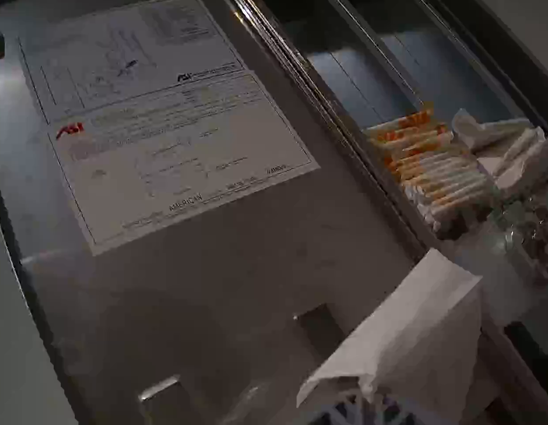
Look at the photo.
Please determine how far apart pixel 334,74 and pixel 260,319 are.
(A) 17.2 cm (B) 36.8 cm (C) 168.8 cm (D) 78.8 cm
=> (B) 36.8 cm
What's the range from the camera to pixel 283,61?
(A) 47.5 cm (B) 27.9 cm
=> (A) 47.5 cm
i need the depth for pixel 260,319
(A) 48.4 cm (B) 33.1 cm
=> (B) 33.1 cm
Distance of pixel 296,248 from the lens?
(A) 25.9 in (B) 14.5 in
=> (B) 14.5 in
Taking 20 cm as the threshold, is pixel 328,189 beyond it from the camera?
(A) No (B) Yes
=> (B) Yes
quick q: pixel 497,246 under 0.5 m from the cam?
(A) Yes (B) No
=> (A) Yes
